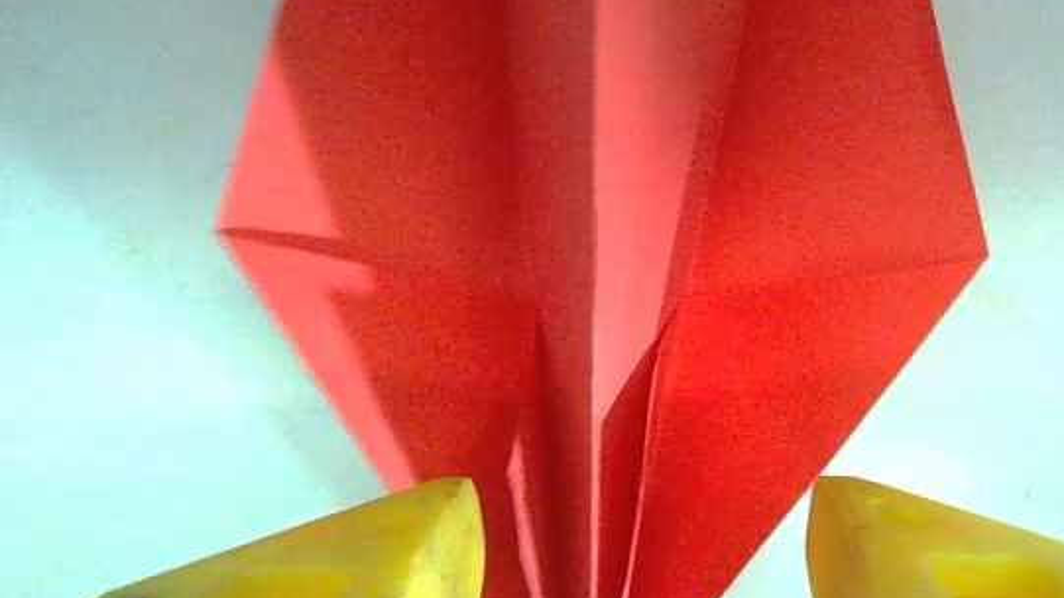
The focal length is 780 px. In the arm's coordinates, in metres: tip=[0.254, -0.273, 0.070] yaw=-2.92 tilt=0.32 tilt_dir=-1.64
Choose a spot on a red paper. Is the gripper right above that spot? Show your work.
Red paper: pixel (600, 211)
Spot straight below the gripper: (625, 421)
Gap right in the picture ~ -0.004 m
Gap up in the picture ~ 0.034 m
Picture right, in the arm's axes = (cos(yaw), sin(yaw)) = (cos(-2.92), sin(-2.92)) = (-0.976, -0.220)
Picture up, in the arm's axes = (-sin(yaw), cos(yaw)) = (0.220, -0.976)
Move = gap right * picture right + gap up * picture up = -0.004 * (-0.976, -0.220) + 0.034 * (0.220, -0.976) = (0.011, -0.032) m
Target = tip + move = (0.254, -0.273) + (0.011, -0.032) = (0.265, -0.305) m
Distance to move = sqrt(0.011**2 + (-0.032)**2) = 0.034 m
Lined up (within 0.02 m)? 0.034 >= 0.02, so no
